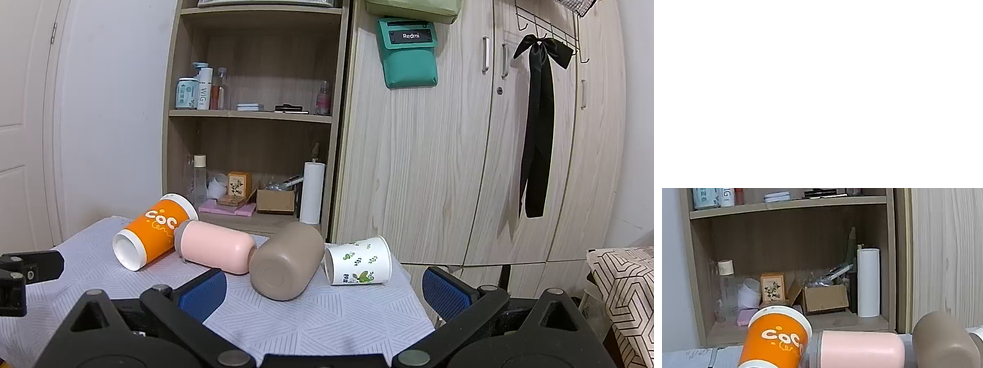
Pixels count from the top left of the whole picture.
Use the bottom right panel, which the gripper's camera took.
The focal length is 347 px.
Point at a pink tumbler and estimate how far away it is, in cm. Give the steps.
Position in the image: (859, 356)
Edges: (806, 356), (905, 355)
Apparent size = sqrt((905 - 806)^2 + (356 - 355)^2) = 99 px
Actual size ≈ 12.0 cm
Distance from the camera = focal length * actual size / apparent size = 347 * 12.0 / 99 = 42.1 cm
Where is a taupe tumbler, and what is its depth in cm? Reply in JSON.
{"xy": [946, 359], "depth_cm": 35.2}
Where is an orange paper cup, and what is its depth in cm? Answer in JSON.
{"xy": [771, 359], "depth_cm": 38.0}
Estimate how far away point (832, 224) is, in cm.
102.6
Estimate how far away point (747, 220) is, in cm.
101.1
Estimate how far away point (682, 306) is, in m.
1.165
